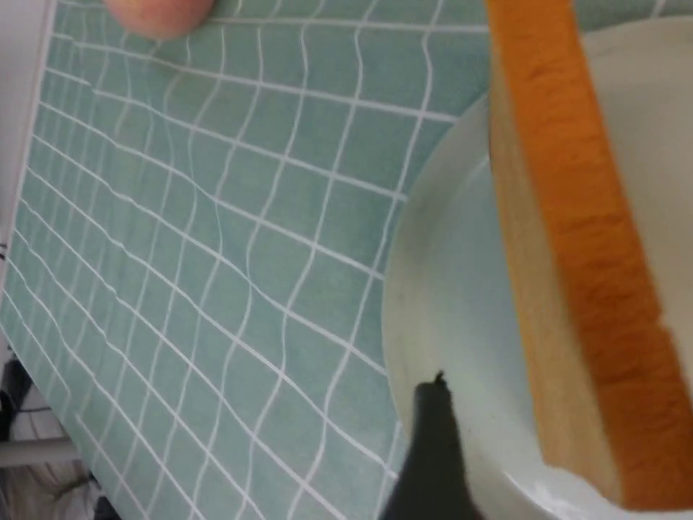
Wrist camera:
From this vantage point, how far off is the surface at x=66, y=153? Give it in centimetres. 68.3cm
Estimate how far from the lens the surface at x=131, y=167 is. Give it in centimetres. 55.1cm
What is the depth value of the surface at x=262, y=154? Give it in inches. 15.7in
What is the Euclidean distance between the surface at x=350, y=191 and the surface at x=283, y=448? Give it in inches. 5.7in
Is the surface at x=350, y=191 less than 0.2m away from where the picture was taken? no
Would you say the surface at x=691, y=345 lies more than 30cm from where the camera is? no
